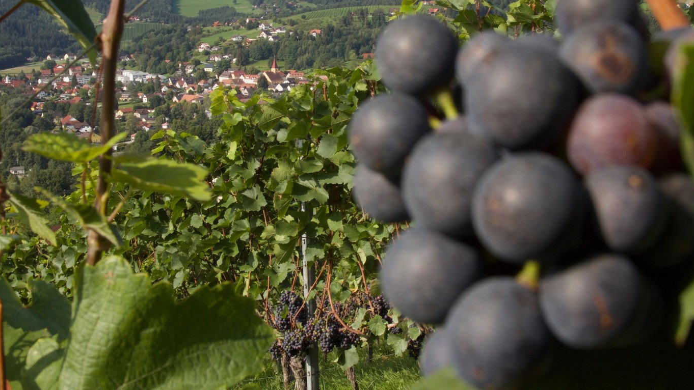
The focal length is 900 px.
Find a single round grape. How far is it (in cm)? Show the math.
Location: (599, 303)
Edge pixels: (539, 300), (660, 307)
Span in the image = sqrt((660 - 539)^2 + (307 - 300)^2) = 121 px
Real span ≈ 1.7 cm
Distance = focal length * real span / span in the image = 900 * 1.7 / 121 = 12.6 cm
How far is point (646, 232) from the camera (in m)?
0.12
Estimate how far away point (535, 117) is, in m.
0.12
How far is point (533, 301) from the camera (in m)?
0.12
